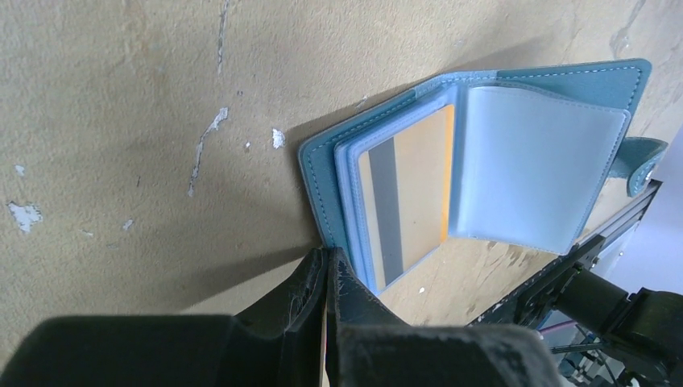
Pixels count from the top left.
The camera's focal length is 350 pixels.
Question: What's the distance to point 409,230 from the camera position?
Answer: It's roughly 171 mm from the lens.

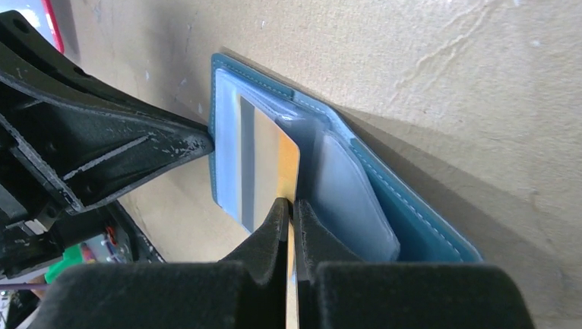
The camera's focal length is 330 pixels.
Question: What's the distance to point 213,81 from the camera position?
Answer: It's roughly 182 mm from the lens.

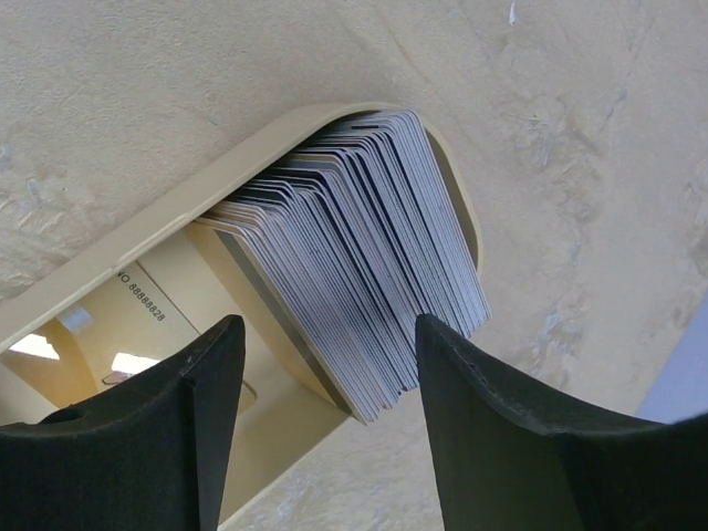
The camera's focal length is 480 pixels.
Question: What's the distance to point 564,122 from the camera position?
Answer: It's roughly 247 mm from the lens.

